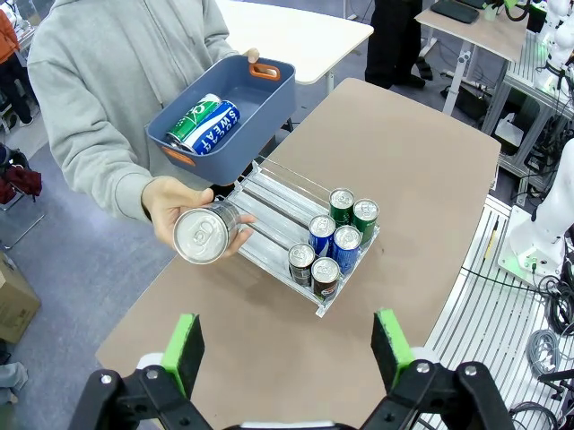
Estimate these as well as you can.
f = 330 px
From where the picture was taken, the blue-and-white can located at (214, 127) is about 58.3 centimeters away.
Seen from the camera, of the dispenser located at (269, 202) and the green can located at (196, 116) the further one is the dispenser.
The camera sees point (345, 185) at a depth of 83.2 centimeters.
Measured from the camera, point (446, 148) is 88.2 centimeters away.
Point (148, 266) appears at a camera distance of 174.2 centimeters.
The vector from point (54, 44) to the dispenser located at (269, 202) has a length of 63.2 centimeters.
